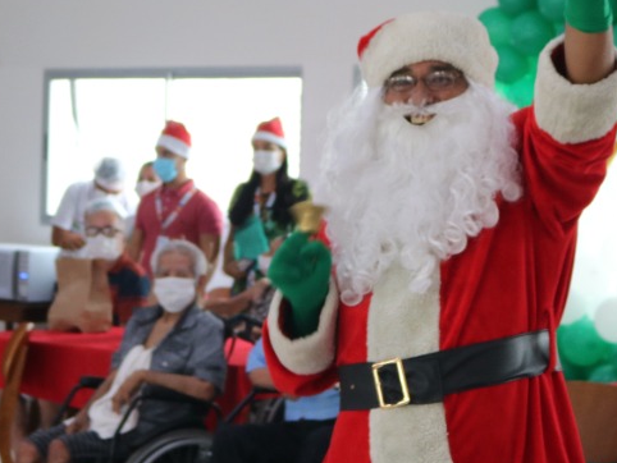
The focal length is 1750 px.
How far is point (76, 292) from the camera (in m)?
6.871
